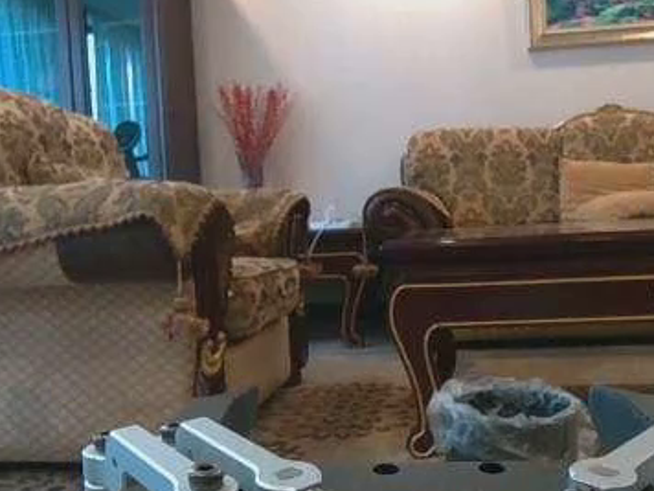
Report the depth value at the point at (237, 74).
~13.0 ft
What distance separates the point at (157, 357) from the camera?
~5.4 ft
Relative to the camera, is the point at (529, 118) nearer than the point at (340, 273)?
No
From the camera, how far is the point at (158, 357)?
~5.4 ft
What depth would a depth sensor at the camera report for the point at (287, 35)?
~12.8 ft
